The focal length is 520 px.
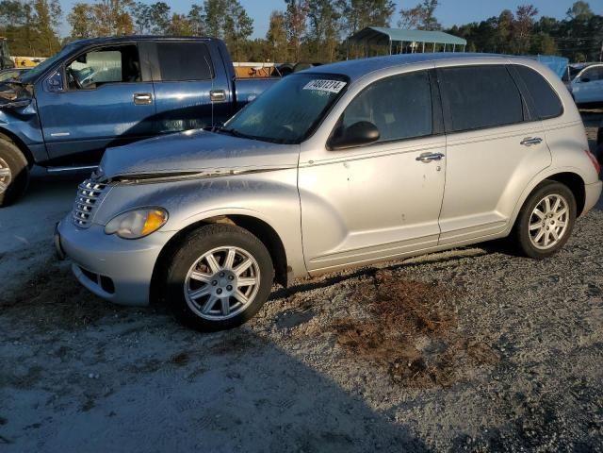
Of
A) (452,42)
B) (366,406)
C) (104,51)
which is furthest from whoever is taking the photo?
(452,42)

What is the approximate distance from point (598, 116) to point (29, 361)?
60.7 feet

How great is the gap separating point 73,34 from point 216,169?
34.4m

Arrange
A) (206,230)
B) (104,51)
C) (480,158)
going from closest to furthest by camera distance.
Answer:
(206,230), (480,158), (104,51)

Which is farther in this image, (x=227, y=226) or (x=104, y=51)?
(x=104, y=51)

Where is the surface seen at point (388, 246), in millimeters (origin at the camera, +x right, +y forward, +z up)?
(675, 3992, -157)

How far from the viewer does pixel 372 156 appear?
374 cm

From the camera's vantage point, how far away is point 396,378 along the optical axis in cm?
302

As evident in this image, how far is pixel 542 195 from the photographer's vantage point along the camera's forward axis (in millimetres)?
4543

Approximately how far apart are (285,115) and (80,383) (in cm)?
239

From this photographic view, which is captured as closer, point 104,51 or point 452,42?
point 104,51

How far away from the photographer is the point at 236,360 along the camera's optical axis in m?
3.22

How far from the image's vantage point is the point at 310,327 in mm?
3613

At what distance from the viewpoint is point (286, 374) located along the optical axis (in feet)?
10.1

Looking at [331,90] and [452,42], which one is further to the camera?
[452,42]

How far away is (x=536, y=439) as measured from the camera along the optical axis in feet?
8.32

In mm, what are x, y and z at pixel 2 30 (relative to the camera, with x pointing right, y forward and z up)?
(-21849, 37656, 14279)

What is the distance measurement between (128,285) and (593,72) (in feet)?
60.8

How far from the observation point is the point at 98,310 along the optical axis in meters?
3.83

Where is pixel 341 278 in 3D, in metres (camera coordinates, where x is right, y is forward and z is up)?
(0.35, 4.48, -0.45)

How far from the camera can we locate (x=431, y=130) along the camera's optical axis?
4.01 m

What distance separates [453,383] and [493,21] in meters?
62.1

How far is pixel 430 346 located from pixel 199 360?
1.48m
